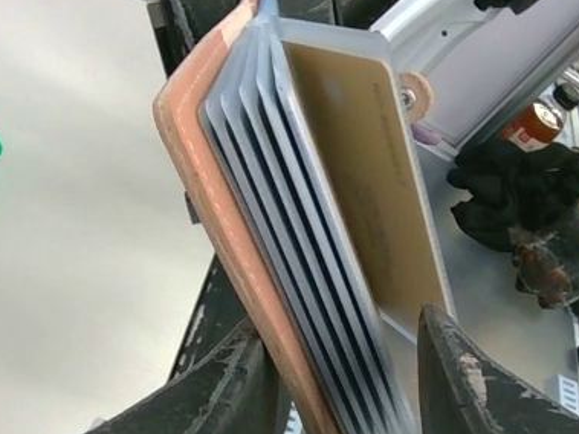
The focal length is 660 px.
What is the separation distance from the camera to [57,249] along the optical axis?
0.608 meters

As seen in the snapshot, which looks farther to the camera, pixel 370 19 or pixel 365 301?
pixel 370 19

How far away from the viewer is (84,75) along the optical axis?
73.9 centimetres

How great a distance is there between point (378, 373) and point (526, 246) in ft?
2.648

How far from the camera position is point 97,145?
69.3 centimetres

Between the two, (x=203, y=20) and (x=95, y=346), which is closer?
(x=203, y=20)

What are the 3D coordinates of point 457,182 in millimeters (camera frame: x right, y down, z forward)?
(242, -49, 930)

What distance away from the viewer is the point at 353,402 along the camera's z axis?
0.141 m

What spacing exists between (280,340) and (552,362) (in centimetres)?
79.9

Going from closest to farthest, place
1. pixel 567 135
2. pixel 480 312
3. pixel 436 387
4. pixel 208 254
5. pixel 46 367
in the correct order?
pixel 436 387
pixel 46 367
pixel 208 254
pixel 480 312
pixel 567 135

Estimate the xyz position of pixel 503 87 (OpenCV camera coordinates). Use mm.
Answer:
(305, -184, 917)

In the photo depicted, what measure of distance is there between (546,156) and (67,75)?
656mm

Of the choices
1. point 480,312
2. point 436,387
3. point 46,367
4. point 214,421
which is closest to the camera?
point 214,421

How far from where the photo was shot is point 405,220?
140mm

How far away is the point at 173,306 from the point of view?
24.76 inches

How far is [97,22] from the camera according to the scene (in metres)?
0.792

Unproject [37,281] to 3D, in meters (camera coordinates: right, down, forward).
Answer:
(-0.212, 0.055, 0.582)

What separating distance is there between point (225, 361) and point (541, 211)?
0.868m

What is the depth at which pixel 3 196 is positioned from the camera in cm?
61.4

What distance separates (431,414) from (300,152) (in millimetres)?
52

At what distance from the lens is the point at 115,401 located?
555 millimetres

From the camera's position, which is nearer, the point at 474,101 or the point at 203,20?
the point at 203,20

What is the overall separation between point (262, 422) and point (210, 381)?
2.1 cm
